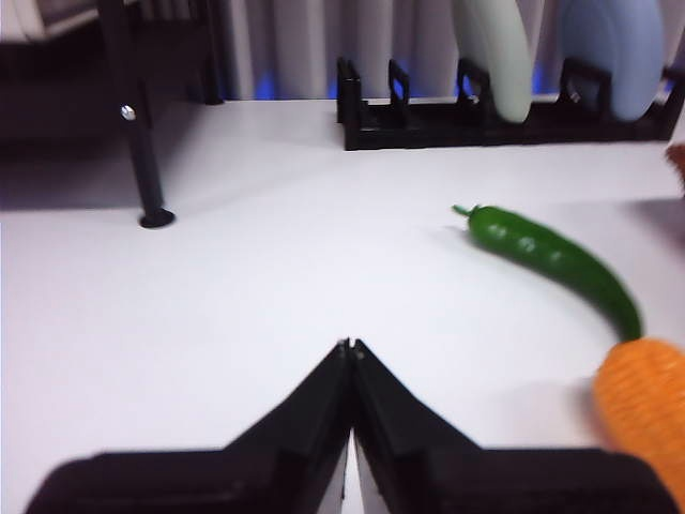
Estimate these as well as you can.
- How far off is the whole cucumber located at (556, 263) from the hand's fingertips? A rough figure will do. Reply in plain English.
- Estimated at 25 cm.
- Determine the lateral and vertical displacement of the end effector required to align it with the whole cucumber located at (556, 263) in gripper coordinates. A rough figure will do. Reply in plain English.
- The alignment correction needed for the whole cucumber located at (556, 263) in the gripper's own frame is 14 cm to the right and 5 cm down.
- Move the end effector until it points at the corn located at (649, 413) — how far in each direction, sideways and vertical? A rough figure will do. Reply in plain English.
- About 12 cm to the right and 6 cm down.
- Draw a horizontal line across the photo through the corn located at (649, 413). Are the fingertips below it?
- No.
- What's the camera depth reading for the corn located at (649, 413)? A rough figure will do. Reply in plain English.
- The camera is 20 cm from the corn located at (649, 413).
